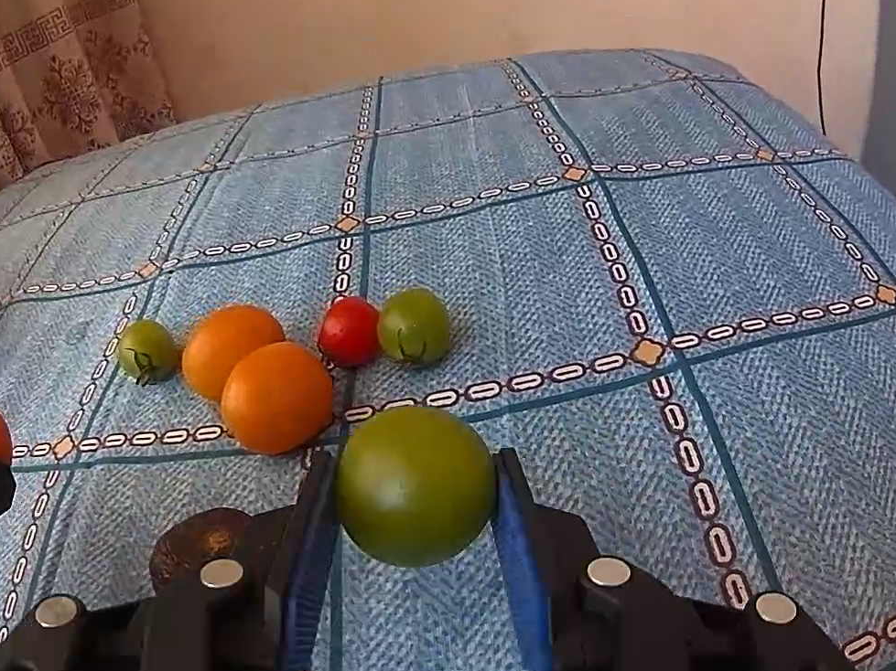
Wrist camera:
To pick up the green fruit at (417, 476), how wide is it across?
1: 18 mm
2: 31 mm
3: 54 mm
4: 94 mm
2: 31 mm
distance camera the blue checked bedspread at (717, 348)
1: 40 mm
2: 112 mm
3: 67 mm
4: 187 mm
4: 187 mm
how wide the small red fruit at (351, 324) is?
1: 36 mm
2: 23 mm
2: 23 mm
